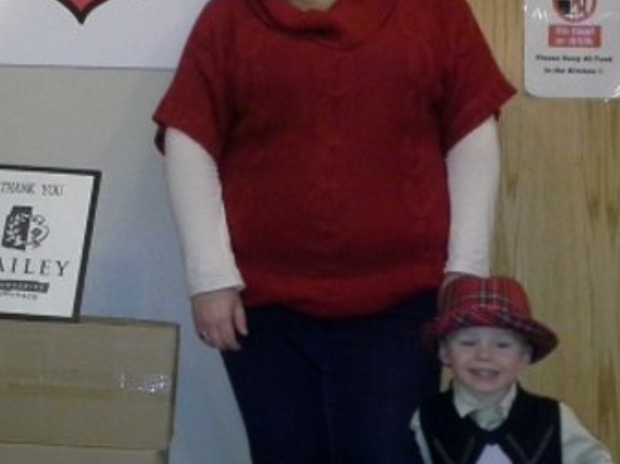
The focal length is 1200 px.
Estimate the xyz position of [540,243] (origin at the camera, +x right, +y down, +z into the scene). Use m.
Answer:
(0.43, 0.02, 2.29)

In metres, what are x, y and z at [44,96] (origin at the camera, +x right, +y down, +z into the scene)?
(-0.48, -0.24, 2.13)

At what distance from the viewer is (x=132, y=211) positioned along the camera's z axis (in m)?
2.16

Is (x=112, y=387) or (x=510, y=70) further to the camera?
(x=510, y=70)

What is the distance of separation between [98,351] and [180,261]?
514mm

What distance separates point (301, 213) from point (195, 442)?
2.14 ft

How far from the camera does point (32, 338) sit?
65.7 inches

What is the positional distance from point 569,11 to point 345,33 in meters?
0.74

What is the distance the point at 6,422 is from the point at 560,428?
77cm

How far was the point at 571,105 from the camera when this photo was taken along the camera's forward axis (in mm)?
2303

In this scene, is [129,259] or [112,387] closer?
[112,387]

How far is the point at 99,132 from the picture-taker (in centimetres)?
214

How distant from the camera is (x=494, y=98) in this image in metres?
1.79

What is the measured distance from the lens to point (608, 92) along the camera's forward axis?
7.59ft

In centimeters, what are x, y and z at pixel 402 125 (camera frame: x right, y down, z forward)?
(13, -15, 173)

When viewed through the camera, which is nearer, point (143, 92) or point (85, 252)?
point (85, 252)

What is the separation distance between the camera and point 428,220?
172 cm

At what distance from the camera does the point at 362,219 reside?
168 centimetres

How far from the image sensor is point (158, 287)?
7.08ft

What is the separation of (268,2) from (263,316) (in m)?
0.46

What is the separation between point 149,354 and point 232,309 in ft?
0.43
